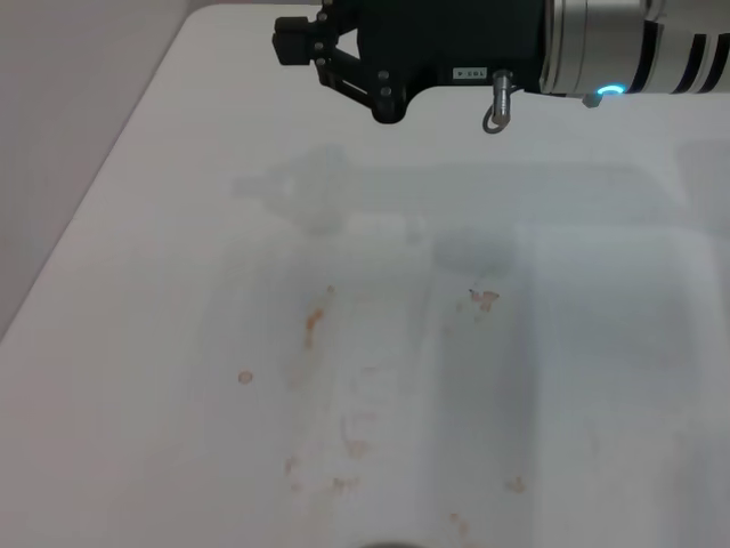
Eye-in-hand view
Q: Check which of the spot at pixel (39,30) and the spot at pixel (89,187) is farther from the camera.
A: Depth comparison of the spot at pixel (39,30) and the spot at pixel (89,187): the farther is the spot at pixel (89,187).
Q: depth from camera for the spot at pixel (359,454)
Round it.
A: The range from the camera to the spot at pixel (359,454) is 38 centimetres.
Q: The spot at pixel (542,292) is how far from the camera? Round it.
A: The spot at pixel (542,292) has a depth from the camera of 44 centimetres.
